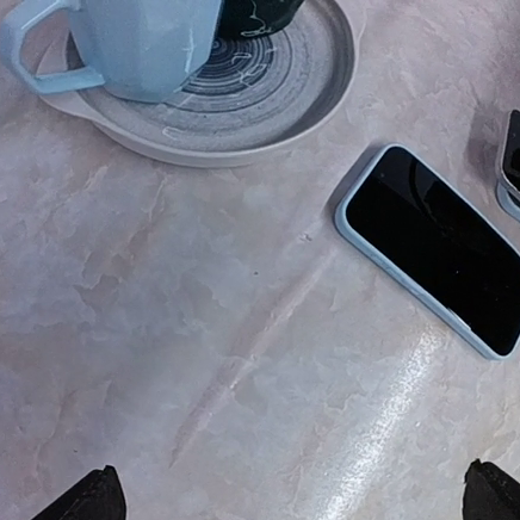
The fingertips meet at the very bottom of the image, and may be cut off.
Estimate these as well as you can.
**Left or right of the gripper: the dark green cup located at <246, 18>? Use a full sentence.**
The side of the gripper that the dark green cup located at <246, 18> is on is the left.

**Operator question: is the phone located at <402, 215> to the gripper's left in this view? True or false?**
False.

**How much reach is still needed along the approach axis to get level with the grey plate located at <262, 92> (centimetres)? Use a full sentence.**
The remaining forward travel before the fingers are even with the grey plate located at <262, 92> is 20.4 centimetres.

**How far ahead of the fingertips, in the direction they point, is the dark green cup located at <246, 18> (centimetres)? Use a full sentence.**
The forward distance from the fingertips along the gripper's axis to the dark green cup located at <246, 18> is 20.3 centimetres.

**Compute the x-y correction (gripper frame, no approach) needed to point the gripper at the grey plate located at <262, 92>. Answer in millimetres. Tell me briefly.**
It's 14 millimetres to the left and 89 millimetres up.

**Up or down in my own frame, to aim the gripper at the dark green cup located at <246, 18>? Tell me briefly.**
The gripper should go up.

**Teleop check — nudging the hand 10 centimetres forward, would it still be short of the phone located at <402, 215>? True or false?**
True.

